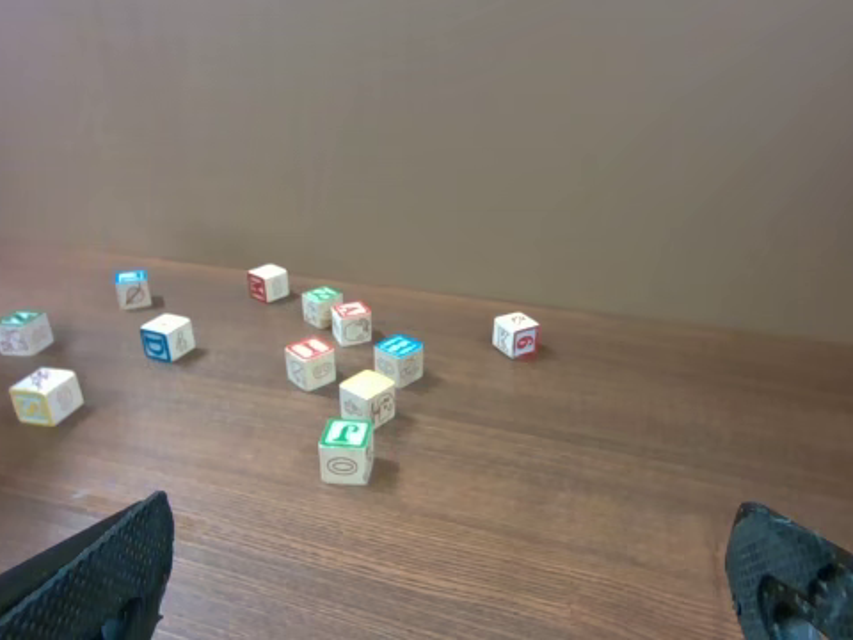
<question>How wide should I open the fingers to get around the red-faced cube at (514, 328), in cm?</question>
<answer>about 4.0 cm</answer>
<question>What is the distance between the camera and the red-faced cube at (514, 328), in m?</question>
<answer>about 0.517 m</answer>
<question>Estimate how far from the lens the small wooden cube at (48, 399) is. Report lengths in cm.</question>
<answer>about 40.3 cm</answer>
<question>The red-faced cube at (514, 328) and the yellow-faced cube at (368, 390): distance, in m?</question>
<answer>about 0.160 m</answer>
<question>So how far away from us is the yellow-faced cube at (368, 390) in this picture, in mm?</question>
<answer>about 415 mm</answer>
